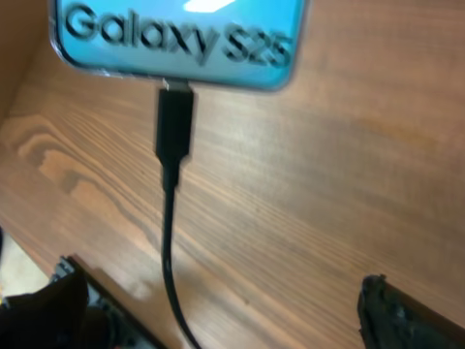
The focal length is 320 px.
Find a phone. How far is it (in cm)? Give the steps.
Pixel: (214, 42)
Opposite edges: (52, 45), (297, 45)
Size in pixels = 297 - 52 = 245 px
True size ≈ 6.6 cm
Depth = focal length * true size / size in pixels = 320 * 6.6 / 245 = 8.6 cm
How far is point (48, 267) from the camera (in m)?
0.541
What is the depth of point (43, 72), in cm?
68.5
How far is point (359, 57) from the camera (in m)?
0.372
